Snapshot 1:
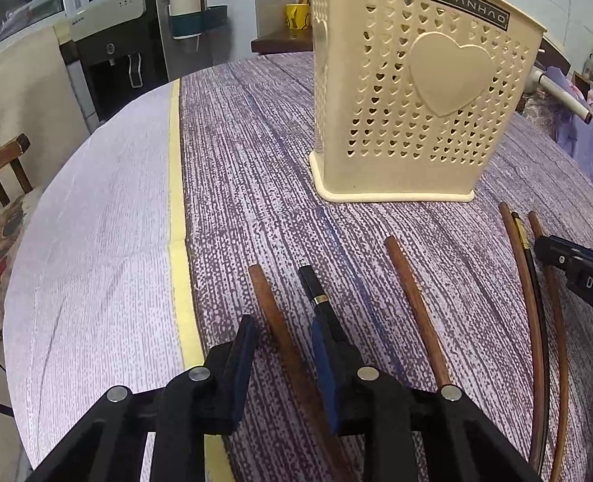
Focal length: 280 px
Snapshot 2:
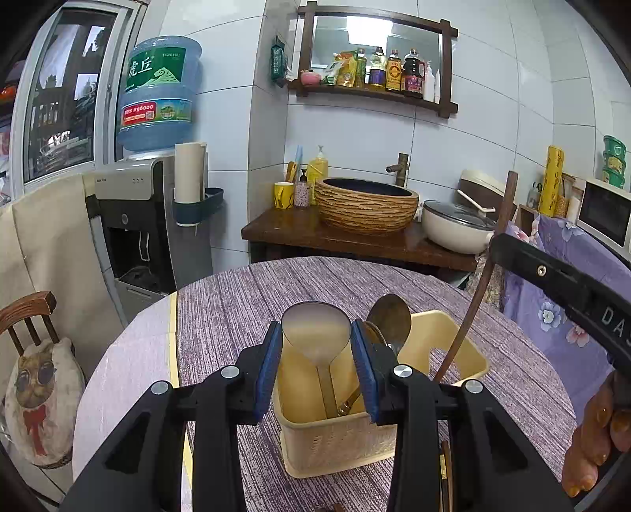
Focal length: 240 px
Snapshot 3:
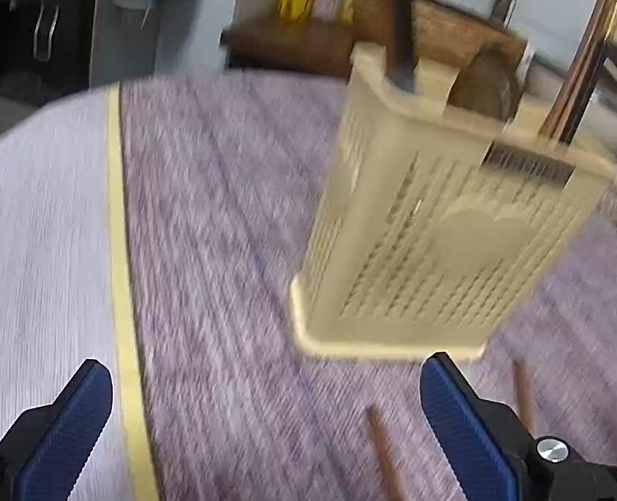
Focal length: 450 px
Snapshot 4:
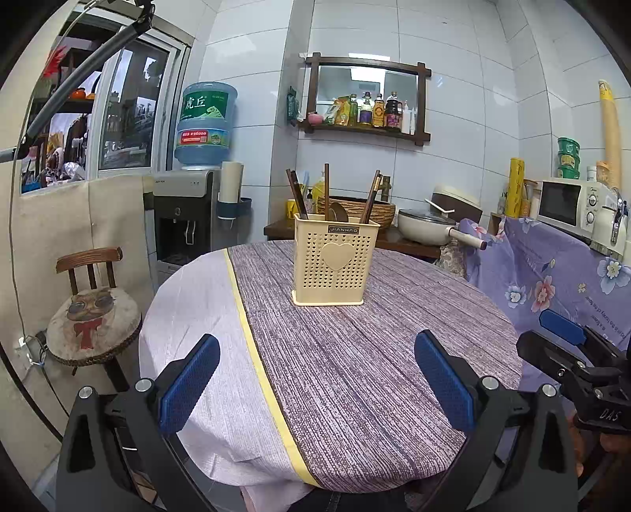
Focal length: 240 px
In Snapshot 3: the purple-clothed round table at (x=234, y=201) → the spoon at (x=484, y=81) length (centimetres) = 21.2
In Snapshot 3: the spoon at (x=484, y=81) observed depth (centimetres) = 19.3
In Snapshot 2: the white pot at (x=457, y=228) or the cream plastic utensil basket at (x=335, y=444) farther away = white pot
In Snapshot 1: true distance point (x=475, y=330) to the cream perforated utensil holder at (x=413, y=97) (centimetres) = 13.1
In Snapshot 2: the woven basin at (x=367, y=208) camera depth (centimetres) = 70.0
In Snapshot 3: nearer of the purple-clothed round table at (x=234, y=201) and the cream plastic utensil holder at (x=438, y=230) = cream plastic utensil holder
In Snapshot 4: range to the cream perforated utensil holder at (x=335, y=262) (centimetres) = 40.9
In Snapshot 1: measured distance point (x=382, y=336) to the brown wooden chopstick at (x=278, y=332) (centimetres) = 5.1
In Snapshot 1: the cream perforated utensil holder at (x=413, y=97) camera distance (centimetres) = 12.5
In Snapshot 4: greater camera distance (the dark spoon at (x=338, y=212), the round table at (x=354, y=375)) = dark spoon
